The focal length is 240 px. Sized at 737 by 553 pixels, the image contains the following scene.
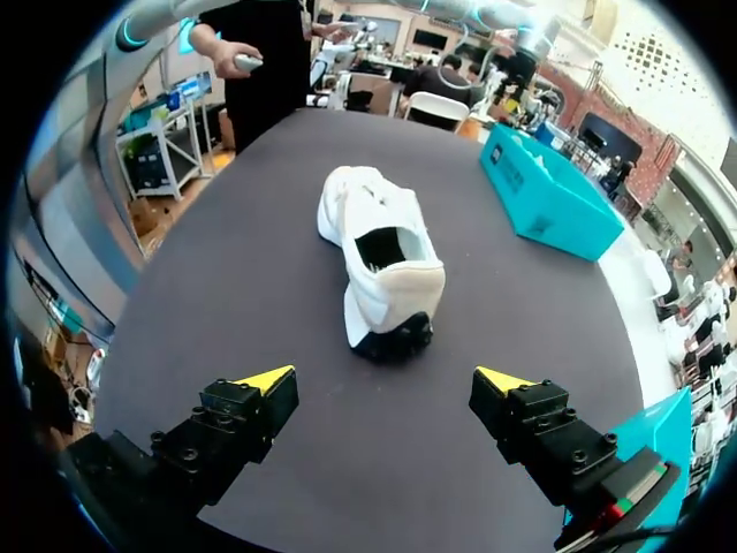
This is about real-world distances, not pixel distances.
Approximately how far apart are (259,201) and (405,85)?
82.29 inches

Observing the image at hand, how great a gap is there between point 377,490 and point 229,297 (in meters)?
0.27

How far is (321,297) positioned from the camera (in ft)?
0.91

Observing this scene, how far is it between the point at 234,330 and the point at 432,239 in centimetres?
30.7

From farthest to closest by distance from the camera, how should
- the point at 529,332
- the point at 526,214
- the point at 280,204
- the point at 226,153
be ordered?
the point at 226,153 → the point at 526,214 → the point at 280,204 → the point at 529,332

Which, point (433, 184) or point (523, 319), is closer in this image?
point (523, 319)

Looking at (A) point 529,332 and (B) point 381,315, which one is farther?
(A) point 529,332

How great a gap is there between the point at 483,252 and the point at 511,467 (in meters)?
0.32

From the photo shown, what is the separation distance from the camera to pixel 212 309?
236mm

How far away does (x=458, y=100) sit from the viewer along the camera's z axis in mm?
1499

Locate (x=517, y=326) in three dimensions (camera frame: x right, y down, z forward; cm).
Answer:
(18.7, 6.2, 30.4)

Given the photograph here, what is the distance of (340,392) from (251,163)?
19.70 inches

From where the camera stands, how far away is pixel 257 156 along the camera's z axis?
1.483 feet

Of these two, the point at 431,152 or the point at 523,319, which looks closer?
the point at 523,319

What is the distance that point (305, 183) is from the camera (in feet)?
1.33

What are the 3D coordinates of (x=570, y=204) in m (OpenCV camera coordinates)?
(0.360, -0.153, 0.352)

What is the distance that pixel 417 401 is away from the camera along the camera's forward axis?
226 mm

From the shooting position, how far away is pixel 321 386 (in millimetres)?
218

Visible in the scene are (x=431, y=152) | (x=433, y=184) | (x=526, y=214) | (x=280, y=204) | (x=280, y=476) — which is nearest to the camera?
(x=280, y=476)

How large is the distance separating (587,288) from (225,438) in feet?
1.98

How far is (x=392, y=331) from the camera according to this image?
0.22 metres

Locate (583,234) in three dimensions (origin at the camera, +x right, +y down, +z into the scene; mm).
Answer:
(444, -109, 403)

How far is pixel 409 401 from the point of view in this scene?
224 millimetres
